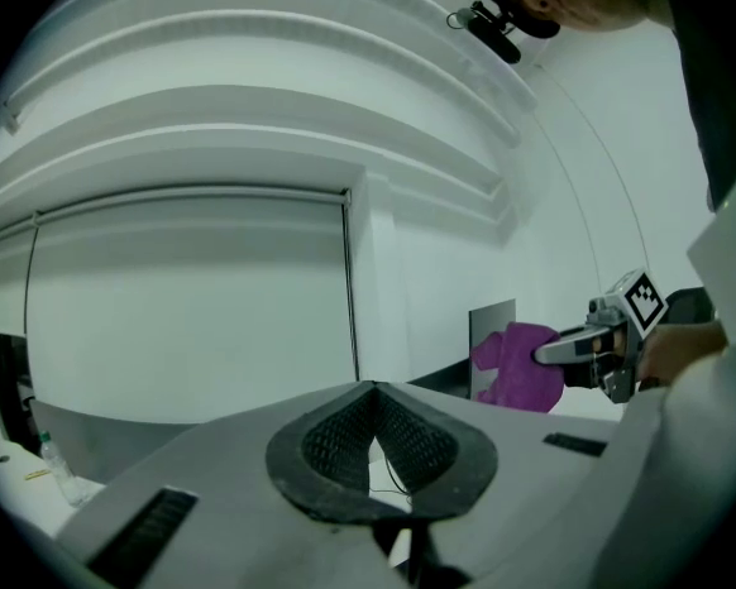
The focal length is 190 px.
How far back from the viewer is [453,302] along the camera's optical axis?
788 millimetres

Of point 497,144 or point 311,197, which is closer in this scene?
point 311,197

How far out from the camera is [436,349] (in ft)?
2.342

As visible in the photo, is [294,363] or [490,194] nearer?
[294,363]

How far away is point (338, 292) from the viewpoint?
78.0cm

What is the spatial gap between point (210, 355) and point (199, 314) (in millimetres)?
152

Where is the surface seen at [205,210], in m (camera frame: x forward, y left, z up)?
(0.582, 0.644, 0.327)

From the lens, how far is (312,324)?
72.1 cm

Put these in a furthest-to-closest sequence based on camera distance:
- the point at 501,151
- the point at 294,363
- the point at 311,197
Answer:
1. the point at 501,151
2. the point at 311,197
3. the point at 294,363

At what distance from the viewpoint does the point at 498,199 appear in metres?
1.065

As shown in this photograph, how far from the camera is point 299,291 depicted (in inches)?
28.08

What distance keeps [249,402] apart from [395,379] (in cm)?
53.1

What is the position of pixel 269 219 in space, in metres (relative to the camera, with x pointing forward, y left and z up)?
(0.691, 0.397, 0.302)

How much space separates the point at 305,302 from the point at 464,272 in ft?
2.407

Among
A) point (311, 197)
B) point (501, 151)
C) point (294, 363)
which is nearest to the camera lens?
point (294, 363)

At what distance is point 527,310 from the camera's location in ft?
3.211

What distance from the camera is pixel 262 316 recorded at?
646 millimetres

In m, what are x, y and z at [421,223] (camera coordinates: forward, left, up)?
(0.766, -0.230, 0.307)

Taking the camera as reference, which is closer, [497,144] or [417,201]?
[417,201]

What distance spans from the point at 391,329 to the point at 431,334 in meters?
0.201

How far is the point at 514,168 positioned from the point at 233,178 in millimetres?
1618

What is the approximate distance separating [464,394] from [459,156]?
1.182 m

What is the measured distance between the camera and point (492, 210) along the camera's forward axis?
1.098 m
